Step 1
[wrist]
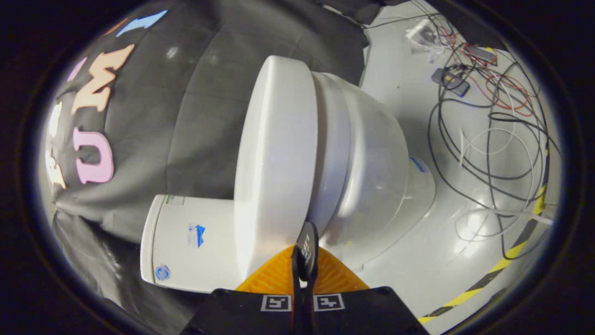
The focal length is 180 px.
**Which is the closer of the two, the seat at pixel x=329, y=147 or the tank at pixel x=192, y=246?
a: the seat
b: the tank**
a

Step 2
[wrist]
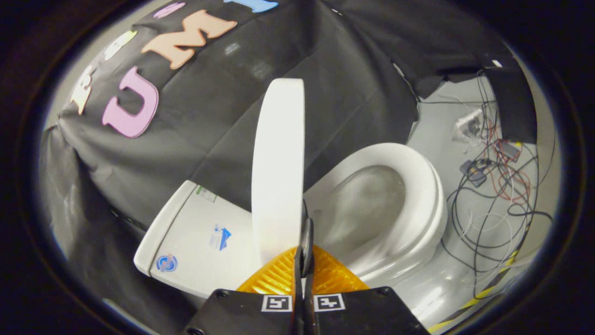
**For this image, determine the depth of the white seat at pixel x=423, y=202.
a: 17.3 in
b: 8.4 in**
b

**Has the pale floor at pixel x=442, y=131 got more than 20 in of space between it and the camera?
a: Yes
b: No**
a

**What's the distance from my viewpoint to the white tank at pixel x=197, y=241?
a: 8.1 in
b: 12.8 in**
b

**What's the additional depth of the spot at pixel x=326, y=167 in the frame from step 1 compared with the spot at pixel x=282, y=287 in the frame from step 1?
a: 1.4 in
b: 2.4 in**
b

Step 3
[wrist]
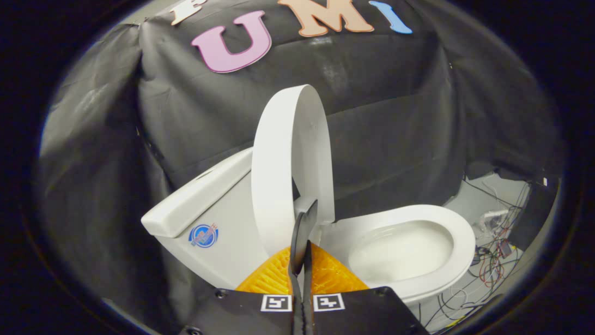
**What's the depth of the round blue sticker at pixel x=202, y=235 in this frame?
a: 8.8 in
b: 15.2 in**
a

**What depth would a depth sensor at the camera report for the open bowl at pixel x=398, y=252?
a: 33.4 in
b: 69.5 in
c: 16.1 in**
c

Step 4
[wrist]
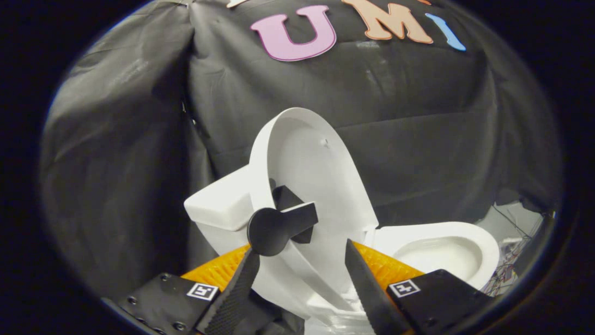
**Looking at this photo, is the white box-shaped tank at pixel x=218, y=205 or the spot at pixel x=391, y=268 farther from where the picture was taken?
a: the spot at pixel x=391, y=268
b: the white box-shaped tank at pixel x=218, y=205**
b

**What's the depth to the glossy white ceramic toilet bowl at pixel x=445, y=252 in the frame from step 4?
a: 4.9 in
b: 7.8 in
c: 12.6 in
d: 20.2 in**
c

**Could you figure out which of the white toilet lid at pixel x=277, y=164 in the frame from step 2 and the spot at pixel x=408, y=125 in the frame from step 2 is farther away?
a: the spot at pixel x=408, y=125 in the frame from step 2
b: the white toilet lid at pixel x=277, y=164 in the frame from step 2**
a

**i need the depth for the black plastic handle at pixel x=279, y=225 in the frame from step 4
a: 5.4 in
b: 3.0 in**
a

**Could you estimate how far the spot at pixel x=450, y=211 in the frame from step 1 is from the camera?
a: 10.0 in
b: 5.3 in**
a

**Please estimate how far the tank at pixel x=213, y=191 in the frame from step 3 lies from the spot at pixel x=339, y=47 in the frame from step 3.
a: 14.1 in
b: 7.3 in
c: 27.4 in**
c

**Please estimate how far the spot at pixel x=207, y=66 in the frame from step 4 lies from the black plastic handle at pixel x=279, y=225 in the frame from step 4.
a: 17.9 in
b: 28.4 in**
b

